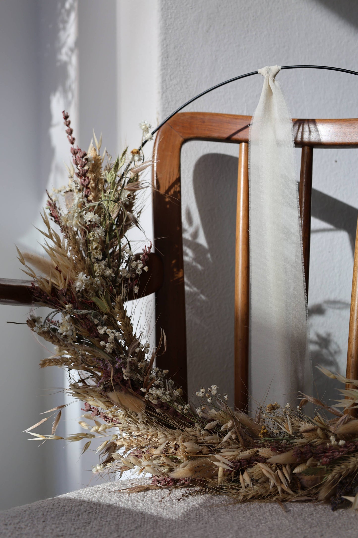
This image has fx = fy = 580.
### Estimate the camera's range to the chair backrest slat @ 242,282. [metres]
0.615

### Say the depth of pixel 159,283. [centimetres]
58.5

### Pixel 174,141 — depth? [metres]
0.607

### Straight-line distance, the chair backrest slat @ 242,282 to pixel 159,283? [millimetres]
92

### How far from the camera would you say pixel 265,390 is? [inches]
23.0

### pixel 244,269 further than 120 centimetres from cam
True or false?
false

